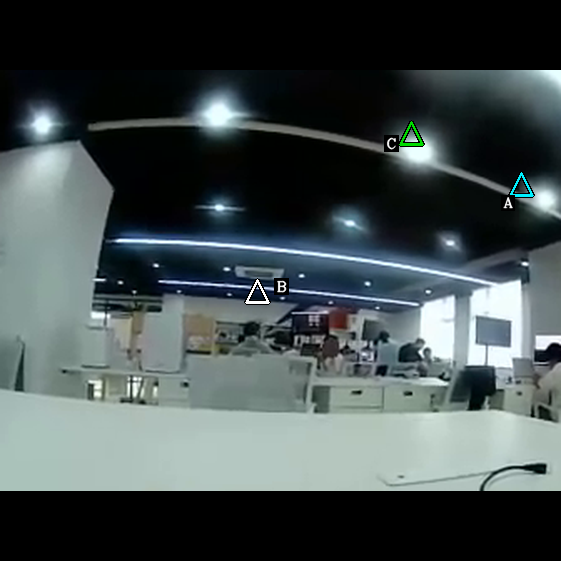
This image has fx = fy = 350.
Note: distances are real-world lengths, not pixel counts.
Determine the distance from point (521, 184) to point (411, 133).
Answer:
~4.6 ft.
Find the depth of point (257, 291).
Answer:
~18.6 ft.
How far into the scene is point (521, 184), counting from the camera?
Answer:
~9.9 ft.
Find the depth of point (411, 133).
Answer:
~9.1 ft.
